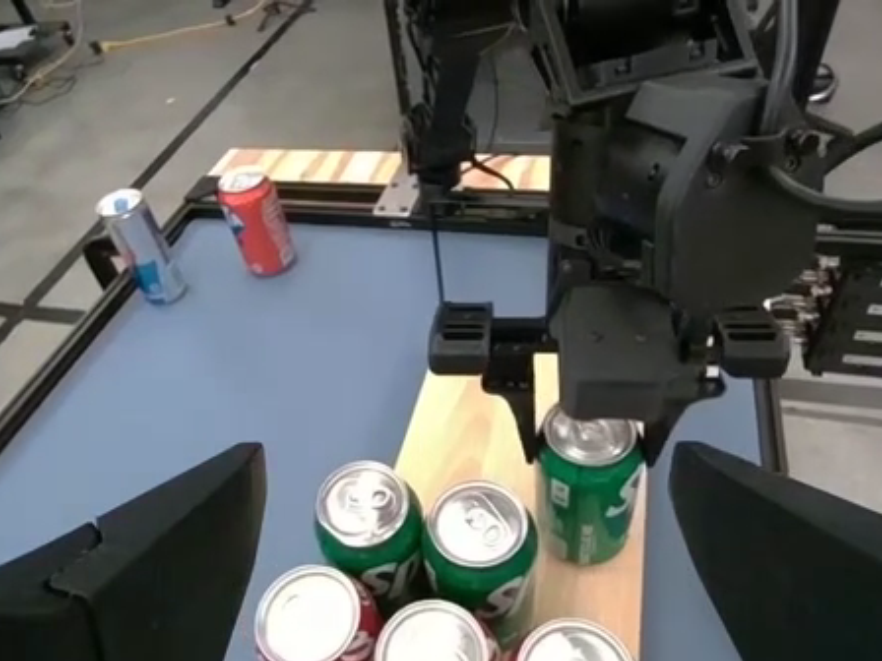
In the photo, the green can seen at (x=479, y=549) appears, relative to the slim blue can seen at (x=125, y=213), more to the right.
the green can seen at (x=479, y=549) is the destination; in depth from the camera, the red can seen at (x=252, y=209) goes closer
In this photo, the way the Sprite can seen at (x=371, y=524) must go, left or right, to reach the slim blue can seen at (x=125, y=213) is left.
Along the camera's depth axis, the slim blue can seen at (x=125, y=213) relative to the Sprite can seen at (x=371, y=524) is farther.
